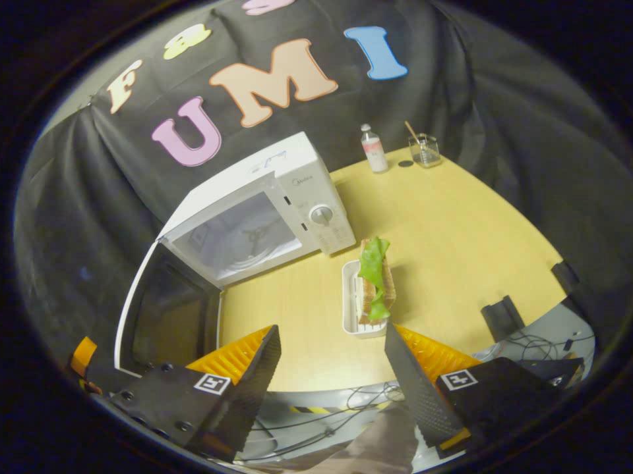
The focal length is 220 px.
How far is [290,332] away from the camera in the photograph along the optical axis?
1.255ft

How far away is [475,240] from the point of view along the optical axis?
0.352m

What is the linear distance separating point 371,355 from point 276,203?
1.172ft

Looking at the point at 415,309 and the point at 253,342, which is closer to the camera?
the point at 253,342

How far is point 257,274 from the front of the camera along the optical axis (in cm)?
55.5

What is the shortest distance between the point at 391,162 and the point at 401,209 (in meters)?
0.315

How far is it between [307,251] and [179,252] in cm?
32.3

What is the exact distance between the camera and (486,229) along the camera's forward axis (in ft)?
1.164

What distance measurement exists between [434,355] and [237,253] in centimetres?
58.4

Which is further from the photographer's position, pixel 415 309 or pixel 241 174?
pixel 241 174

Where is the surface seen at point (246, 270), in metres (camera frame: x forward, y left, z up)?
(0.532, 0.187, -0.101)

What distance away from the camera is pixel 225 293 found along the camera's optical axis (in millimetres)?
551

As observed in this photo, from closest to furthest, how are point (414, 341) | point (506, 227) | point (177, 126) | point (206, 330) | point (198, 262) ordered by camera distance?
point (414, 341)
point (506, 227)
point (206, 330)
point (198, 262)
point (177, 126)

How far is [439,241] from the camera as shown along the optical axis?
1.304 ft

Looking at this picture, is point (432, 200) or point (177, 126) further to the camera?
point (177, 126)

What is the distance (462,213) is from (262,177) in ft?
1.491

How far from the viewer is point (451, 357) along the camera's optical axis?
0.074 m

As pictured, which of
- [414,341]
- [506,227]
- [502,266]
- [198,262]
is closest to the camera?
[414,341]

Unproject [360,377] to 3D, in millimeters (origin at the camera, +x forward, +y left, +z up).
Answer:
(264, -67, -258)

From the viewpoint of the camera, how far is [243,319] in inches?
17.96

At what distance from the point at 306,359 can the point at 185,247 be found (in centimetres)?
41.2

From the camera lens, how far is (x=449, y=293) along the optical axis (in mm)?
306

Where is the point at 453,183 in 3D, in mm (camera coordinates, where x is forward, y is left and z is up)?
(500, -392, 181)
